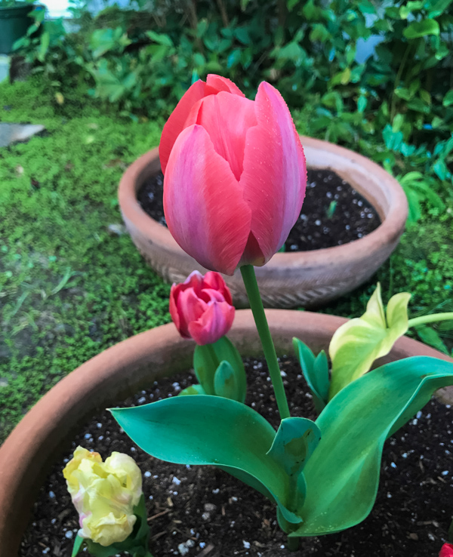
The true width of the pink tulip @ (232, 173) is 5 cm.
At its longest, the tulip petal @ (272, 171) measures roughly 6 cm.
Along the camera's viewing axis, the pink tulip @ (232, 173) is 25 cm out.
